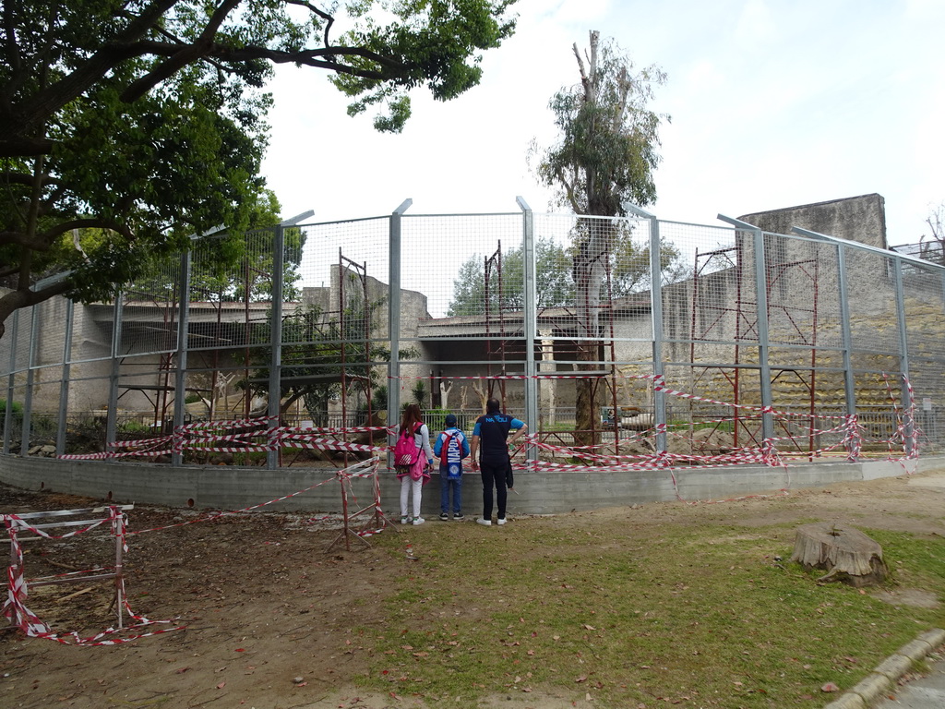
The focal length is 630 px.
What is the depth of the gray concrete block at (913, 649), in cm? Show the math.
Endpoints: (897, 652), (933, 648)
Actual span ≈ 23.6 cm
Span in the image = √((933 - 897)² + (652 - 648)²) = 36 px
Distance from the camera = focal length · actual span / span in the image = 630 · 23.6 / 36 = 413.0 cm
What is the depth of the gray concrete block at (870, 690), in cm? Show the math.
Endpoints: (864, 705), (893, 681)
Actual span ≈ 21.7 cm
Span in the image = √((893 - 864)² + (705 - 681)²) = 38 px
Distance from the camera = focal length · actual span / span in the image = 630 · 21.7 / 38 = 359.8 cm
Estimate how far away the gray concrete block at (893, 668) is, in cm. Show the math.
Endpoints: (872, 672), (913, 660)
Actual span ≈ 26.5 cm
Span in the image = √((913 - 872)² + (672 - 660)²) = 43 px
Distance from the camera = focal length · actual span / span in the image = 630 · 26.5 / 43 = 388.3 cm
